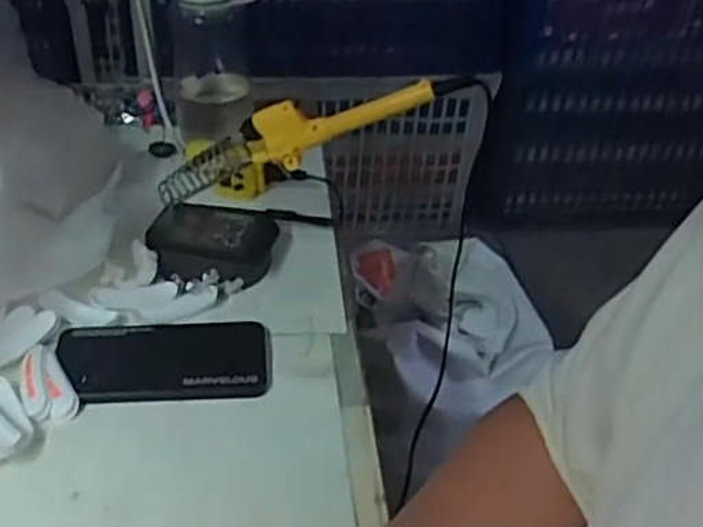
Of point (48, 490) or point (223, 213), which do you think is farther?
point (223, 213)

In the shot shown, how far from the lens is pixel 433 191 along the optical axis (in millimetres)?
1729

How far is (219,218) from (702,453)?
19.17 inches

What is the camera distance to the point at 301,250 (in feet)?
2.243

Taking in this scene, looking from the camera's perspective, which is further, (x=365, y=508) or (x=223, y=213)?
(x=223, y=213)

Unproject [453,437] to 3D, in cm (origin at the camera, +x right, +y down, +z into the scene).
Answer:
(12.0, 20.5, 94.0)

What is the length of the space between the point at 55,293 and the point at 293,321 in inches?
7.76

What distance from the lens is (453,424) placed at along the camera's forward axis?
932mm

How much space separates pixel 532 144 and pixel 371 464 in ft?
4.267

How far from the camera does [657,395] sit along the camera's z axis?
29.5 cm

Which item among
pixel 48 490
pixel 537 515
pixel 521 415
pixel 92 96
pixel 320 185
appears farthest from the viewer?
pixel 92 96

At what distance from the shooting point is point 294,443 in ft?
1.789

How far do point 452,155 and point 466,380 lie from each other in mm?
821

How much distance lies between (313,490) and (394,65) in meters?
1.144

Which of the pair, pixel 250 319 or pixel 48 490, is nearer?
pixel 48 490

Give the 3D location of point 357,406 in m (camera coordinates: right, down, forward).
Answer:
(0.004, 0.103, 0.566)

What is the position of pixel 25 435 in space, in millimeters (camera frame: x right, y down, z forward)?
(-217, 115, 511)

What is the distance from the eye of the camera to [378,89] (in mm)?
1556

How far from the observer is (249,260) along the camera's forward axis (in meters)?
0.654

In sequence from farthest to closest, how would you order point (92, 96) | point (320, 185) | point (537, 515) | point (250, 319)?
point (92, 96)
point (320, 185)
point (250, 319)
point (537, 515)

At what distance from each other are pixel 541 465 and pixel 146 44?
0.669 meters

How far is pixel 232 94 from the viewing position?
2.669 ft

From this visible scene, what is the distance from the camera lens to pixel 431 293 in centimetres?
106.9
